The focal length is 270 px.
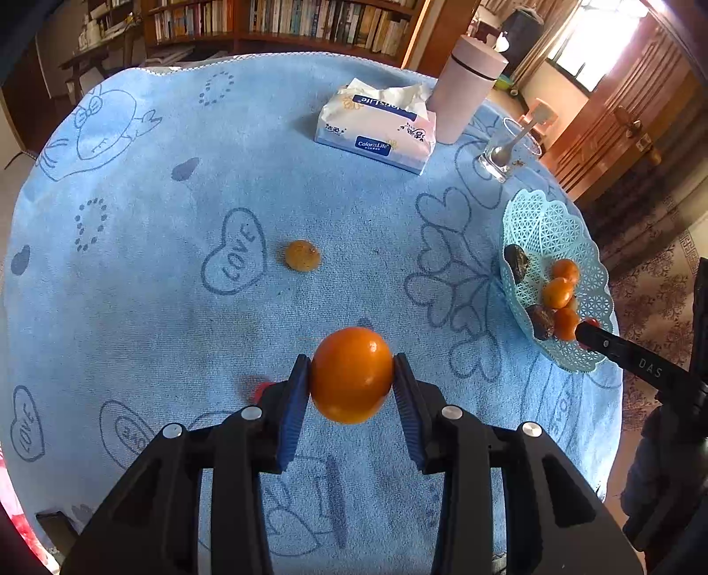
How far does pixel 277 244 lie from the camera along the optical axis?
0.739 feet

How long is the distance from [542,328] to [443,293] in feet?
0.38

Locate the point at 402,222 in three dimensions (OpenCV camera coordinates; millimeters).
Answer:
(49, -68, 258)

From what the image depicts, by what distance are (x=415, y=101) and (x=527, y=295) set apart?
25.3cm

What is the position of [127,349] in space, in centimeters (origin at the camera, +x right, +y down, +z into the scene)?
(-18.7, 4.8, 16.6)

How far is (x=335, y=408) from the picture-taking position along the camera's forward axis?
10.4 cm

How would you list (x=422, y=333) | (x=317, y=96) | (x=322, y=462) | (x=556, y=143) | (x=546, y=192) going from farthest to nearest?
(x=556, y=143) → (x=546, y=192) → (x=317, y=96) → (x=422, y=333) → (x=322, y=462)

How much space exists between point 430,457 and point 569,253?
0.36m

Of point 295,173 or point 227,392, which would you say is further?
point 295,173

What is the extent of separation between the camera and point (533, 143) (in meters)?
0.29

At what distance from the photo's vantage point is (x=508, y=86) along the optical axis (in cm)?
261.8

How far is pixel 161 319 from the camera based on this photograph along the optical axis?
182mm

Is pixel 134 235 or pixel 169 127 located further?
pixel 169 127

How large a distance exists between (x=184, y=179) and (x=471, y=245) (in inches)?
12.16

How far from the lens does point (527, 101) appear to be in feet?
8.29

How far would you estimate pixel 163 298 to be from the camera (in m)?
0.19

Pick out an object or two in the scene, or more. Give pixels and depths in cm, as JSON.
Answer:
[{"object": "small brown fruit", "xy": [302, 255], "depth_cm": 20.8}, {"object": "tissue pack", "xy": [376, 128], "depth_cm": 24.4}, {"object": "spoon", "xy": [505, 153], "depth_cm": 28.8}, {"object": "blue towel cloth", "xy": [155, 310], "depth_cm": 18.2}, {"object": "pink tumbler", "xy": [467, 89], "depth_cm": 23.6}]

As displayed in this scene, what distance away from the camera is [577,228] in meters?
0.26
